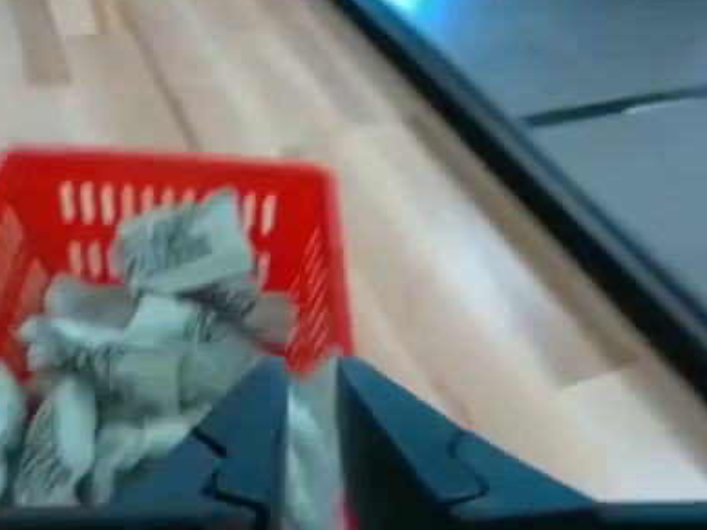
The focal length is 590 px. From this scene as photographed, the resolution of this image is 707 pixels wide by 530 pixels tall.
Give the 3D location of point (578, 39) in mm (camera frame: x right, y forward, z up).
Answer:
(824, 2392, 841)

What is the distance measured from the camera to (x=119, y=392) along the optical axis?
160mm

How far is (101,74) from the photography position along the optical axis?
31.9 centimetres

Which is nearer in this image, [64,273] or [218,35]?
[64,273]

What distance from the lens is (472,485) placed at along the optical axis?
0.205ft

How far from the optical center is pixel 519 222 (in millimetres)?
293

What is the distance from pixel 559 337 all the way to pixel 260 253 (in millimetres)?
124

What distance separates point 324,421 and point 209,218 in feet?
0.295

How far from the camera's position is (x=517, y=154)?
0.983 feet

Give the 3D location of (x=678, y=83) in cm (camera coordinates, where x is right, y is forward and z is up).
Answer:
(110.5, 225.0, 62.4)

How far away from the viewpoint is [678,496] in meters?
0.210

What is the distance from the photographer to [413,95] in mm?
355

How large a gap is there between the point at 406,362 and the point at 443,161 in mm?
130

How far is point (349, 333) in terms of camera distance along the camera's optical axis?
0.514 ft

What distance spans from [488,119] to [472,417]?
0.545 ft

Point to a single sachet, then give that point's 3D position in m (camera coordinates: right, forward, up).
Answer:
(309, 483), at (-0.010, 0.127, -0.047)

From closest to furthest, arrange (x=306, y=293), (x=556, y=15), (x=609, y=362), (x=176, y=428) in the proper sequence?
(x=176, y=428), (x=306, y=293), (x=609, y=362), (x=556, y=15)

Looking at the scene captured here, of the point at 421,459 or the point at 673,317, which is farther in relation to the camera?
the point at 673,317
